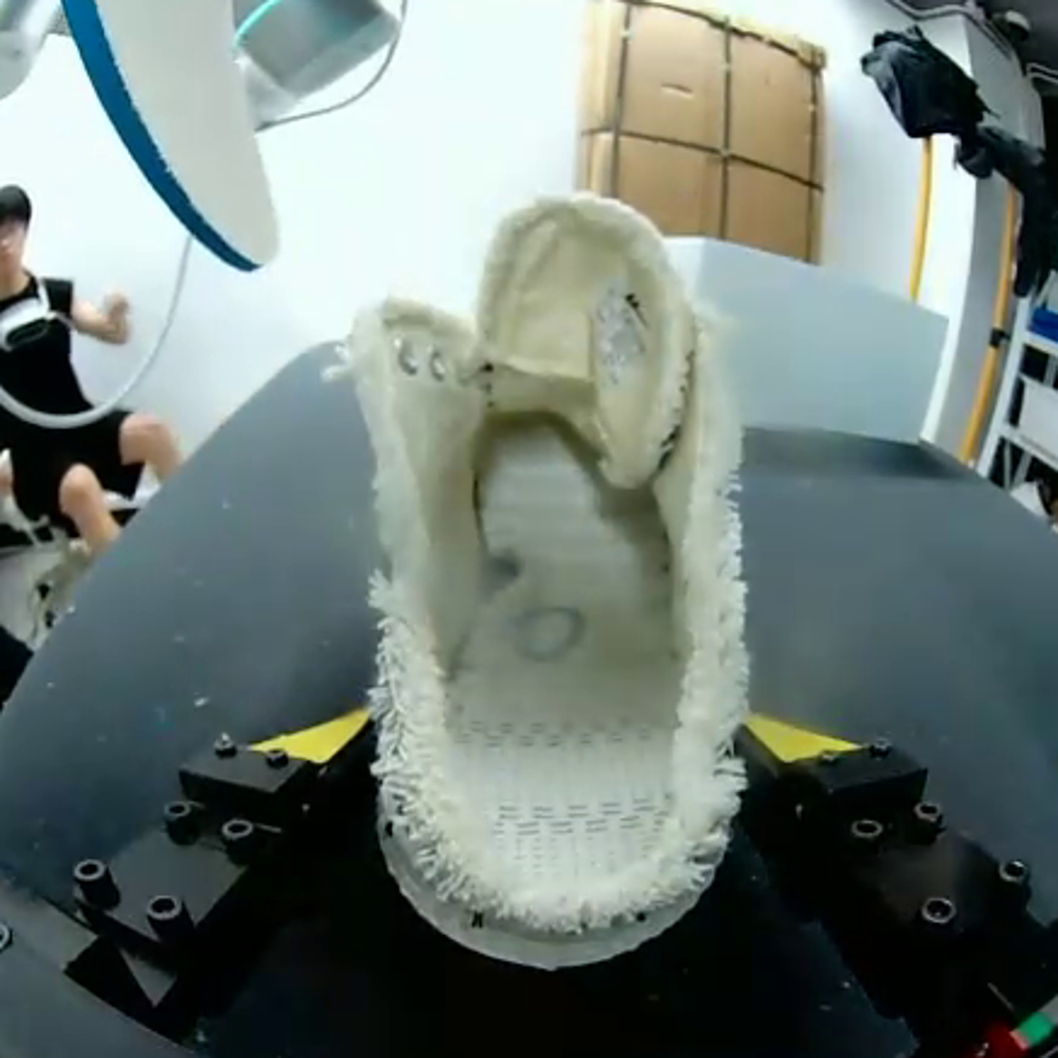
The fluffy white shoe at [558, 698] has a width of 0.08 metres.
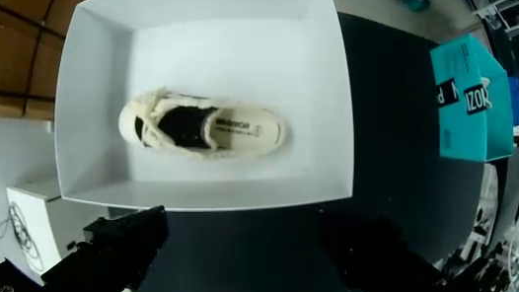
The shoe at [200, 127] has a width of 0.08 metres.
